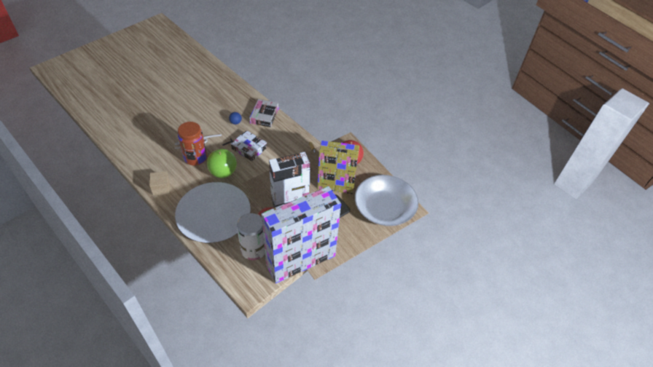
camera depth of the point at x=260, y=138:
1.54 metres
the box at x=248, y=145 → the plate at x=211, y=212 length:
0.24 metres
nearest pick (the point at x=340, y=354, the plate at x=211, y=212):
the plate at x=211, y=212
estimated depth of the box at x=248, y=145:
1.52 metres
the cube at x=159, y=183 distance to camera:
1.40 metres
camera range to the point at x=64, y=314:
1.83 metres
